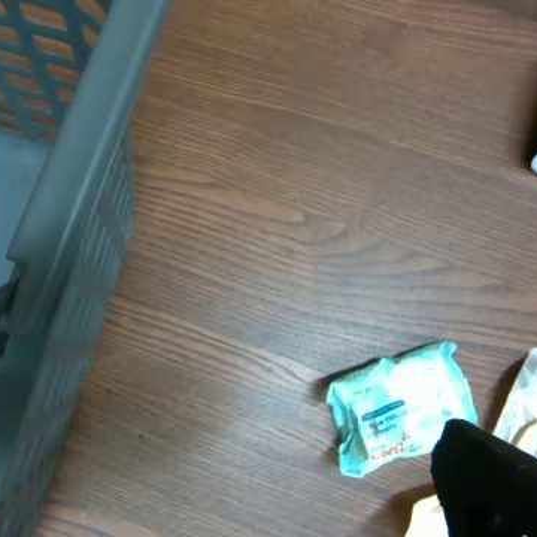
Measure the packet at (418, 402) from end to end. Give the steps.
Physical size ~ 10.6 cm
Edges: (338, 428), (468, 386)
Size in pixels = sqrt((468 - 338)**2 + (428 - 386)**2) = 137 px
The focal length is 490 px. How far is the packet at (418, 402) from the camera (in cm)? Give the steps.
Distance from the camera = focal length * physical size / size in pixels = 490 * 10.6 / 137 = 37.9 cm
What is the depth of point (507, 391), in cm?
39.0
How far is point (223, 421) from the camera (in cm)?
38.8
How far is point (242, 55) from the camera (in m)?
0.44
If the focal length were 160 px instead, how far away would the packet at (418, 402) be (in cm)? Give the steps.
Distance from the camera = focal length * physical size / size in pixels = 160 * 10.6 / 137 = 12.4 cm
